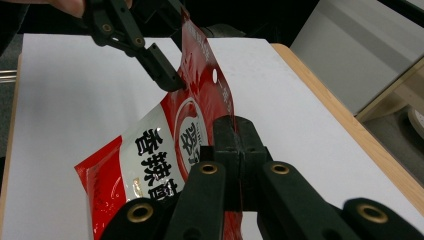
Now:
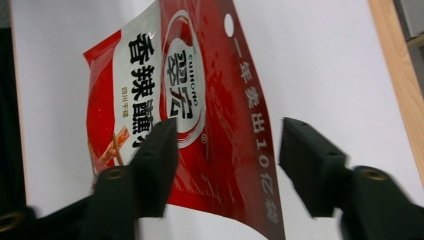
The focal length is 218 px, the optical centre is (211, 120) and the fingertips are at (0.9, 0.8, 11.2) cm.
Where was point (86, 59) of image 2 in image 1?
[79, 170]
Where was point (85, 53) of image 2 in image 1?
[78, 165]
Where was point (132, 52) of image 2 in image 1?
[139, 146]
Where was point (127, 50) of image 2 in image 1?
[134, 146]
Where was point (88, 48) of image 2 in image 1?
[82, 160]
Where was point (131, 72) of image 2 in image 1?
[141, 163]
